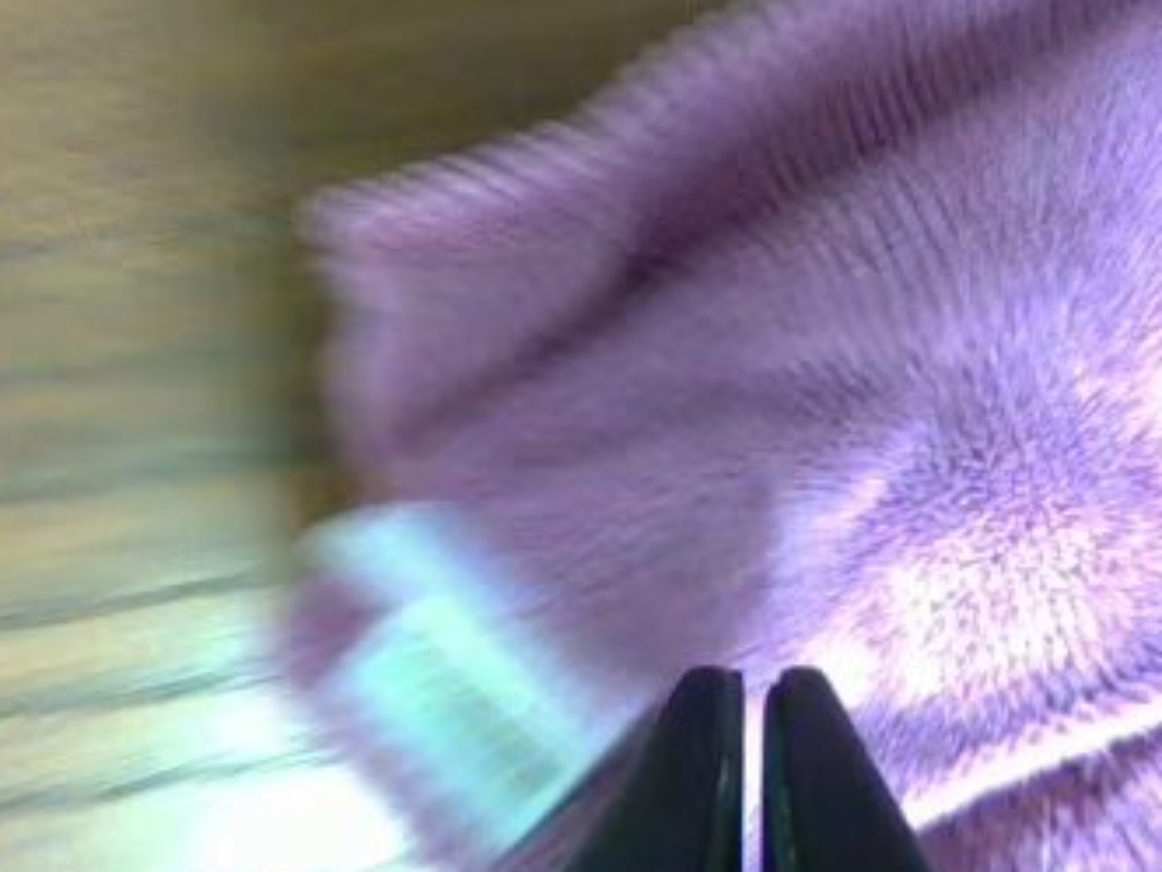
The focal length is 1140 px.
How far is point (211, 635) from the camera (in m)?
0.12
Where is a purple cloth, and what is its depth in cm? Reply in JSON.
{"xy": [1146, 337], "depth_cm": 11.9}
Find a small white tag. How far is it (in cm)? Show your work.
Position in the image: (453, 681)
Edges: (318, 530), (569, 793)
Span in the image = sqrt((569 - 318)**2 + (793 - 530)**2) = 364 px
Real span ~ 3.8 cm
Distance from the camera = focal length * real span / span in the image = 1140 * 3.8 / 364 = 11.9 cm
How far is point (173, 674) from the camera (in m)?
0.12
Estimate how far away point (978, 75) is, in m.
0.12
